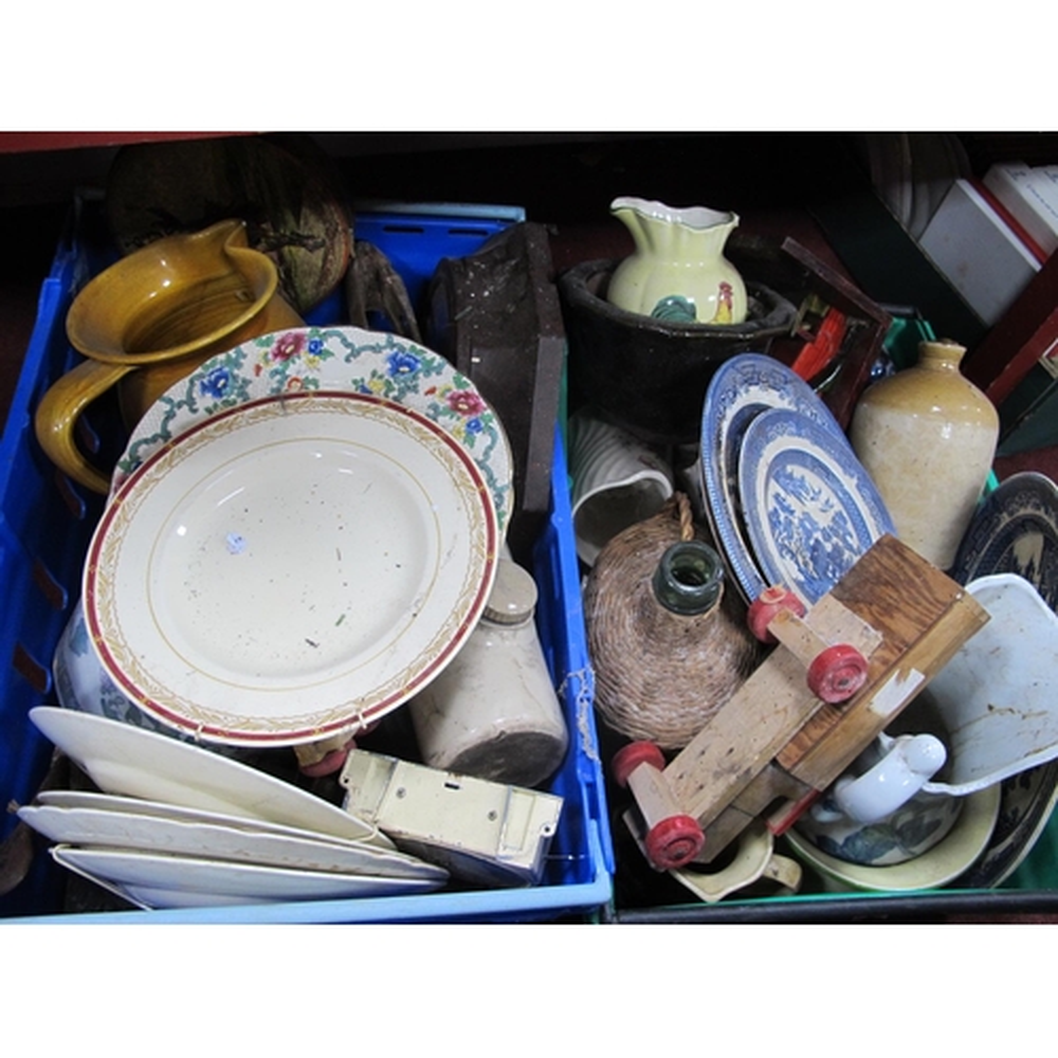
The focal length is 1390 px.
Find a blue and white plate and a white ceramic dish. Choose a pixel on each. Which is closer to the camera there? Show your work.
Blue and white plate: at (726, 445), depth ~ 97.5 cm
White ceramic dish: at (219, 843), depth ~ 77.5 cm
Depths: 77.5 < 97.5
Closer to the camera: white ceramic dish
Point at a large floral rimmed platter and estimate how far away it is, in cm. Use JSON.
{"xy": [290, 570], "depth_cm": 89.8}
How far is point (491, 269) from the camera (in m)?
1.050
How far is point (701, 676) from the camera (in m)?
0.940
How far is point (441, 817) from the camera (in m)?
0.856
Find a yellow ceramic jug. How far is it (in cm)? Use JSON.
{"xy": [157, 329], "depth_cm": 98.6}
